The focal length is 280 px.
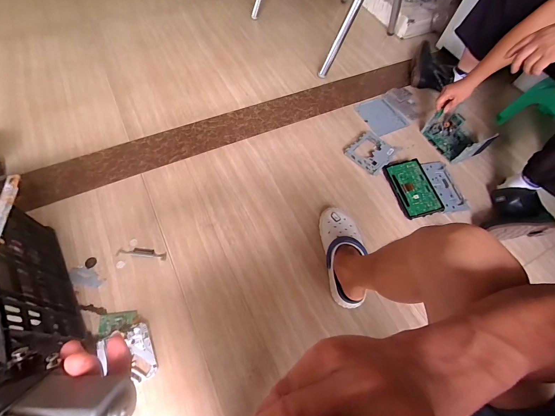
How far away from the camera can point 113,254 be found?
77.0 centimetres

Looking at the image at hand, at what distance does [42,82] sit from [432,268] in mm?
1440

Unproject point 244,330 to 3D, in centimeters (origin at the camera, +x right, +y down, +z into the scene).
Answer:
(-8.4, 31.1, 71.0)

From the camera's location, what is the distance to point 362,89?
1.162 meters

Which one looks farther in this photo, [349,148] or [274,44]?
[274,44]

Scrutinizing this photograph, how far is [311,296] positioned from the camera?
2.506ft

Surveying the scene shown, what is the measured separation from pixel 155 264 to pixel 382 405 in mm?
743

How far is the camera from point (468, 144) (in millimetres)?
971

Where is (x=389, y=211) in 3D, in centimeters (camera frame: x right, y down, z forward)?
(36.8, 1.2, 91.9)

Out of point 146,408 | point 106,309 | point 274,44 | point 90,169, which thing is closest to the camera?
point 146,408

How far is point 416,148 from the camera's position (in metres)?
1.021

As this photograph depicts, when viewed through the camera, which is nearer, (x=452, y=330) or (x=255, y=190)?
(x=452, y=330)

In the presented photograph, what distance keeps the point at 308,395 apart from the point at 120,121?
1.121 metres

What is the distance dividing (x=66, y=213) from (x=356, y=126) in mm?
1013

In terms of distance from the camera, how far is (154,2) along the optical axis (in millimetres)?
1379

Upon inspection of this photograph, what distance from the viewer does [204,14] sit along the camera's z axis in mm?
1368

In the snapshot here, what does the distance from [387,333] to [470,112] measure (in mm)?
1028

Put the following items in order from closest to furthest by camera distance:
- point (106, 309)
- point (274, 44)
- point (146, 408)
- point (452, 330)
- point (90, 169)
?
point (452, 330), point (146, 408), point (106, 309), point (90, 169), point (274, 44)

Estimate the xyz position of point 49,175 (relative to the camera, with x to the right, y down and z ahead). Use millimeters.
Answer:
(-722, -103, 869)

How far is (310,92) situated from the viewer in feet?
3.755

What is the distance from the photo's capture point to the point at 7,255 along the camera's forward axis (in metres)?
0.550

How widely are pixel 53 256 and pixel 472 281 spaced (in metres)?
0.898

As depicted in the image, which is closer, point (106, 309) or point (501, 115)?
point (106, 309)
